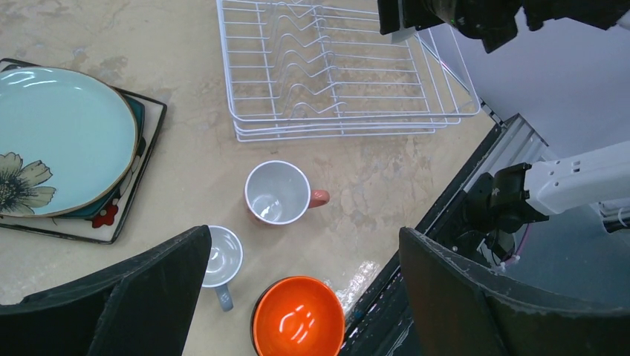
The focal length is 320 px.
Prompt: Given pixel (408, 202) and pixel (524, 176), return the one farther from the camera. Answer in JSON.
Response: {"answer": "pixel (408, 202)"}

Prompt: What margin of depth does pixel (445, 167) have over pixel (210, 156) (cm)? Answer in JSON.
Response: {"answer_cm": 13.1}

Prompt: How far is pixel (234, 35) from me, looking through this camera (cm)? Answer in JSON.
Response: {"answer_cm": 56.4}

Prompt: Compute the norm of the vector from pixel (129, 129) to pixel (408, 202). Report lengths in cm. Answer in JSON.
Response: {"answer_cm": 44.4}

